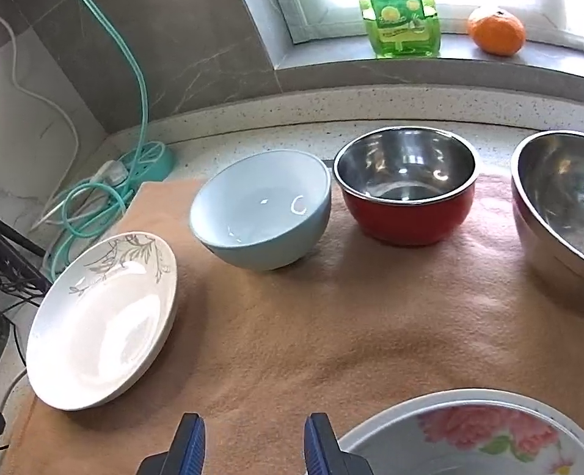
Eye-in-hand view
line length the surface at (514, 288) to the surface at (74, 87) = 70.5 centimetres
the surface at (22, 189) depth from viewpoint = 48.3 centimetres
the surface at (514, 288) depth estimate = 22.9 centimetres
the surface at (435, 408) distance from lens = 16.0 centimetres
